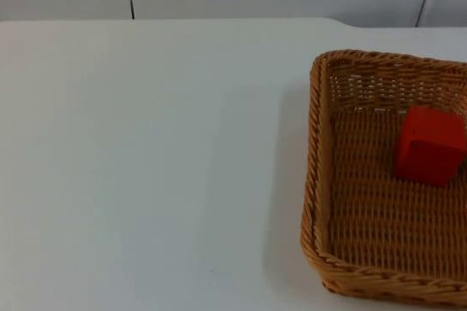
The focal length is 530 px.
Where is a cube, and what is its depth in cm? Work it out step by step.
Pixel: (431, 145)
Edge pixels: (423, 183), (441, 111)
Size in pixels = √((441 − 423)² + (183 − 111)²) = 74 px
Physical size ≈ 7.0 cm
Depth = focal length × physical size ÷ size in pixels = 530 × 7.0 ÷ 74 = 50.1 cm
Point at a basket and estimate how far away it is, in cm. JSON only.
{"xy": [314, 212], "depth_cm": 43.4}
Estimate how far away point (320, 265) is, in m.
0.402
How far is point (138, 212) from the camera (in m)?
0.522
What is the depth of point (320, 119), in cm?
50.9
